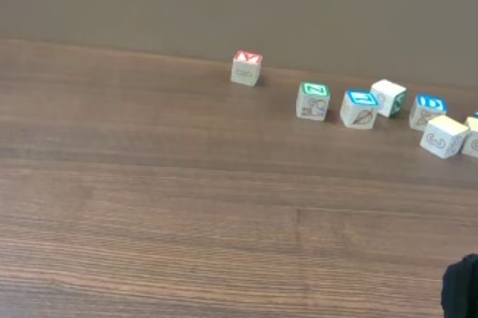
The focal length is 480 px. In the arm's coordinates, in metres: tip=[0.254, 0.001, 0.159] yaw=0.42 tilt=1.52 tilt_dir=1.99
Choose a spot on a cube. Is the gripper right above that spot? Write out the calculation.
Cube: at (446, 132)
Spot straight below the gripper: below the image
Error right in the image: about 0.236 m
Error up in the image: about 0.339 m
Image right, in the arm's axes = (cos(yaw), sin(yaw)) = (cos(0.42), sin(0.42)) = (0.913, 0.408)
Image up, in the arm's axes = (-sin(yaw), cos(yaw)) = (-0.408, 0.913)
Move = error right * image right + error up * image up = 0.236 * (0.913, 0.408) + 0.339 * (-0.408, 0.913) = (0.077, 0.406) m
Goal = tip + move = (0.254, 0.001) + (0.077, 0.406) = (0.331, 0.407) m
Distance to move = sqrt(0.077^2 + 0.406^2) = 0.413 m
Lined up (within 0.02 m)? 0.413 >= 0.02, so no
